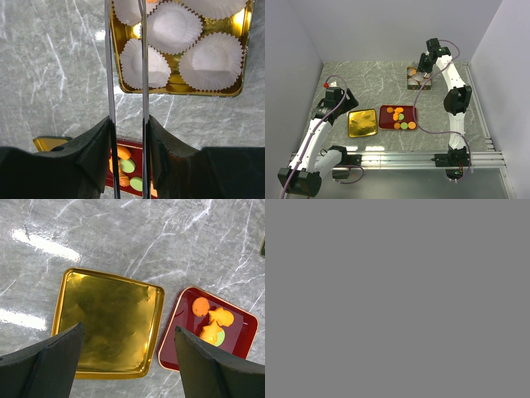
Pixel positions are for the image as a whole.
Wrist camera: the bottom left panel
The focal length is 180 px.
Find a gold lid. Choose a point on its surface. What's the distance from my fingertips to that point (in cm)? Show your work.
Where the fingertips would meet: pixel (128, 329), depth ~ 14.9 cm
Gold lid: pixel (103, 329), depth ~ 30.9 cm
Ahead = object depth - fingertip depth = 30.9 - 14.9 = 16.0 cm
Right of the fingertips ~ -4.8 cm
Down from the fingertips ~ 1.9 cm
Total distance = sqrt(ahead**2 + right**2 + down**2) = sqrt(16.0**2 + (-4.8)**2 + 1.9**2) = 16.8 cm
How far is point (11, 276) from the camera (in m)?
0.250
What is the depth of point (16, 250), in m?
0.248
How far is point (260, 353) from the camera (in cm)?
47.4
